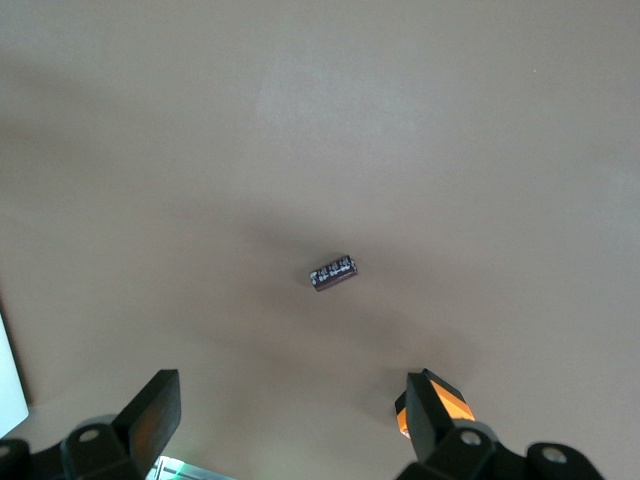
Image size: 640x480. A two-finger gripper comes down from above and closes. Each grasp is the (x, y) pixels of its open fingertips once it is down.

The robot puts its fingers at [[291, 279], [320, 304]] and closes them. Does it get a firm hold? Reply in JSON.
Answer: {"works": false, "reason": "misses"}

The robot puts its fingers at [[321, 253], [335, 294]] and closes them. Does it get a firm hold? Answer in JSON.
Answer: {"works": true}

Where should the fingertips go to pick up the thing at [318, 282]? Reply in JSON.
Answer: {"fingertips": [[325, 256], [341, 286]]}

